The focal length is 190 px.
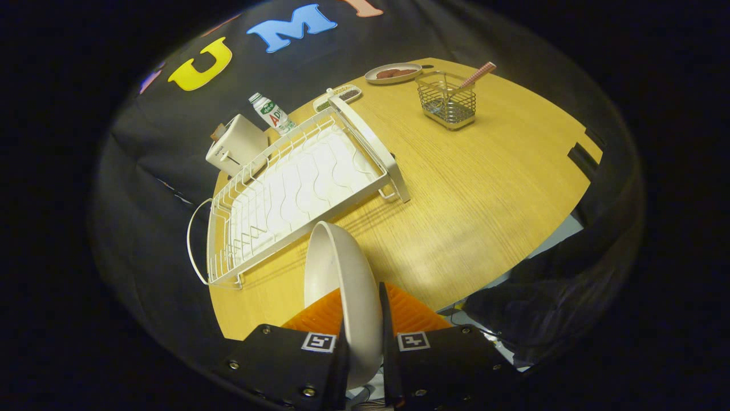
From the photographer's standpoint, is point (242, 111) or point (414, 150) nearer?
point (414, 150)

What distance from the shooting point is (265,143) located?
0.462 meters

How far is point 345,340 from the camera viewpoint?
6.6 centimetres

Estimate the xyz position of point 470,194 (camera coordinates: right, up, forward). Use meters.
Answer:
(0.122, 0.025, 0.204)

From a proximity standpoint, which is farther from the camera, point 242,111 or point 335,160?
point 242,111

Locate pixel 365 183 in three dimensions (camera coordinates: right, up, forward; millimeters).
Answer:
(-6, 51, 276)

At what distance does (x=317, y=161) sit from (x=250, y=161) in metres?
0.220

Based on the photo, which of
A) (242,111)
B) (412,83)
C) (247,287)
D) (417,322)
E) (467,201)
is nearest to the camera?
(417,322)

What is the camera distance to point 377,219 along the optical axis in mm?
245

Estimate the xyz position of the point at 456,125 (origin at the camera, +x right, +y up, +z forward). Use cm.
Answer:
(13.5, 15.7, 24.0)

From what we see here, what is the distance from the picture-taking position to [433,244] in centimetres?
20.1

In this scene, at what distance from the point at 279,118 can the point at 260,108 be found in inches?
2.69

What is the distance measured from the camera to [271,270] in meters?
0.282

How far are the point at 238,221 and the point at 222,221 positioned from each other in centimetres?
12.0

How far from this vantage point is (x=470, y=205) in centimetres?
19.8

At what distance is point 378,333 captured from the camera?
0.246ft

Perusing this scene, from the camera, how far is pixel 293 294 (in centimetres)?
24.6

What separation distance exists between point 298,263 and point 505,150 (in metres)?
0.366

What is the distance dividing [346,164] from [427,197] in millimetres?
157

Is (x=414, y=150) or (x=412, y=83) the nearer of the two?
(x=414, y=150)

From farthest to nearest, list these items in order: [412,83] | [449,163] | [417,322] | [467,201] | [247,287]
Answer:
1. [412,83]
2. [247,287]
3. [449,163]
4. [467,201]
5. [417,322]

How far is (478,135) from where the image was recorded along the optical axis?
0.757 feet

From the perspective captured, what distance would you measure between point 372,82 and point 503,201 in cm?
51.0
